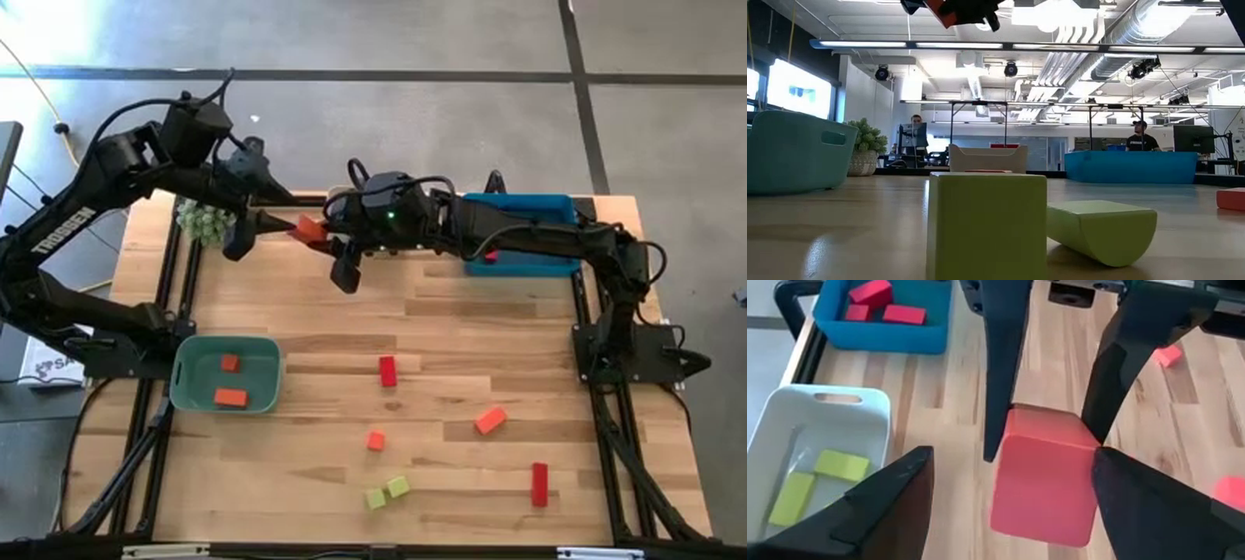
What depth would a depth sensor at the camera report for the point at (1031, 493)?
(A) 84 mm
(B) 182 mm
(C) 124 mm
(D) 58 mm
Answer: (C) 124 mm
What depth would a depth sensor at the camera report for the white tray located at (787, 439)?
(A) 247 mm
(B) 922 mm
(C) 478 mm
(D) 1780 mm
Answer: (C) 478 mm
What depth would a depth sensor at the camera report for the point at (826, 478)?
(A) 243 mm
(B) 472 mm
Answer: (B) 472 mm
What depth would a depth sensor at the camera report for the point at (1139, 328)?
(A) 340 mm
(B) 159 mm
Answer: (B) 159 mm
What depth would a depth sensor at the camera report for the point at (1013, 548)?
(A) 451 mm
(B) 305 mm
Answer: (A) 451 mm
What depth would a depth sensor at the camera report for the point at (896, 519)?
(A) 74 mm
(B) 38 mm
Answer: (A) 74 mm
